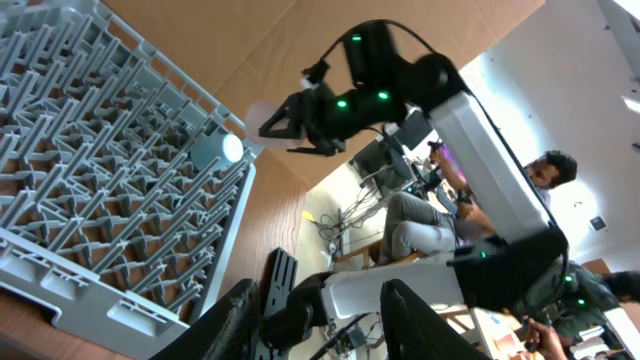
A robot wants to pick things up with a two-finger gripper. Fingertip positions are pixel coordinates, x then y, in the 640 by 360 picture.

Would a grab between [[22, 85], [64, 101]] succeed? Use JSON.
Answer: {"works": false, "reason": "misses"}

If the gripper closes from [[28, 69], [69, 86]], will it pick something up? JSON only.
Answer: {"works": true}

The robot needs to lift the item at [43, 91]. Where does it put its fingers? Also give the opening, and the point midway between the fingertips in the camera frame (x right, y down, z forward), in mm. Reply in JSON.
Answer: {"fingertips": [[35, 73], [63, 87]], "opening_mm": 35, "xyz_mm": [-413, -151, 486]}

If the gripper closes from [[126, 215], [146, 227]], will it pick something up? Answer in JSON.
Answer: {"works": true}

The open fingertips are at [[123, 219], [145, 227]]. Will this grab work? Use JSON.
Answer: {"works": true}

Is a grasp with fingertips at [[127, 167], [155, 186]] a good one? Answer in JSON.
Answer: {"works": false, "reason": "finger_hits_object"}

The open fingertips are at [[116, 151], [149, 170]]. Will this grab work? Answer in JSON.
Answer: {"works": true}

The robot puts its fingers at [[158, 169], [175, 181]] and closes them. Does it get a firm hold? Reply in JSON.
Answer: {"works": true}

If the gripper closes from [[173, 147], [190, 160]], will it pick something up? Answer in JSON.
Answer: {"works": false, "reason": "off_balance"}

